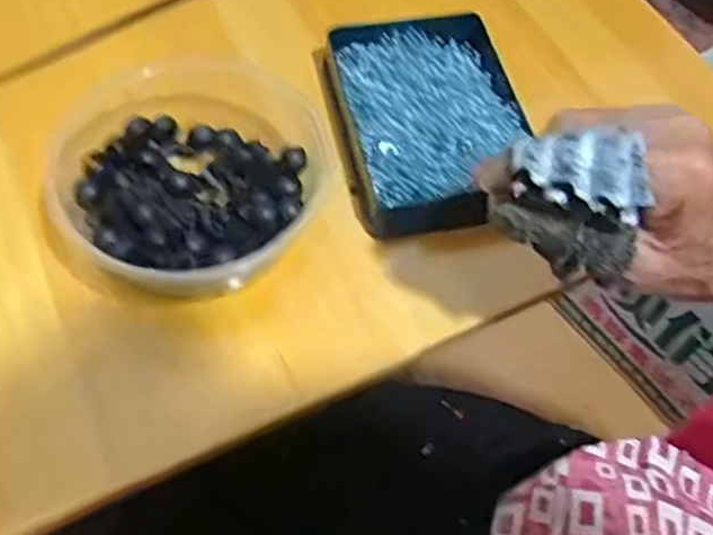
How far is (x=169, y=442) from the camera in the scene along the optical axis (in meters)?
0.37

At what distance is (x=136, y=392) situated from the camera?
1.270ft

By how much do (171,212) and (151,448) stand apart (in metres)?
0.13

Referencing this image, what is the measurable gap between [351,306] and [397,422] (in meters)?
0.08

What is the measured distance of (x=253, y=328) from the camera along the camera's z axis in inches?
16.20

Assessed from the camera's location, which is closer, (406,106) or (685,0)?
(406,106)

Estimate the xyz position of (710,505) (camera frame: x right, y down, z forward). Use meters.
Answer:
(0.179, 0.119, 0.390)

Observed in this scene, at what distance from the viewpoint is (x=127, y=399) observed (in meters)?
0.38

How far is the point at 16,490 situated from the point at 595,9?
0.48 meters

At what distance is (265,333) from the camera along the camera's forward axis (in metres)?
0.41

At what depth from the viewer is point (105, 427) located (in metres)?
0.38

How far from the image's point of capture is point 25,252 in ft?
1.38

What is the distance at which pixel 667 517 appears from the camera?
35.0 cm

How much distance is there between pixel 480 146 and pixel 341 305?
0.12 meters

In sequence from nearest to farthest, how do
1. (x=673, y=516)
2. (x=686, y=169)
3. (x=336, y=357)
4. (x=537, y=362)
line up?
(x=686, y=169)
(x=673, y=516)
(x=336, y=357)
(x=537, y=362)

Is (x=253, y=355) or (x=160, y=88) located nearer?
(x=253, y=355)

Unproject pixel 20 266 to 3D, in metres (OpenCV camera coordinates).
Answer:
(-0.183, -0.002, 0.415)

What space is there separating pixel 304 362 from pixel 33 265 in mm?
160

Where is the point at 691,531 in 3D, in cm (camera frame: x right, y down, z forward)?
(15.1, 11.8, 34.9)

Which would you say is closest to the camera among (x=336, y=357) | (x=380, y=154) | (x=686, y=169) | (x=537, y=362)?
(x=686, y=169)

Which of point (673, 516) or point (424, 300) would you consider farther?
point (424, 300)

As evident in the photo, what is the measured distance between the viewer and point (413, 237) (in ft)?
1.40
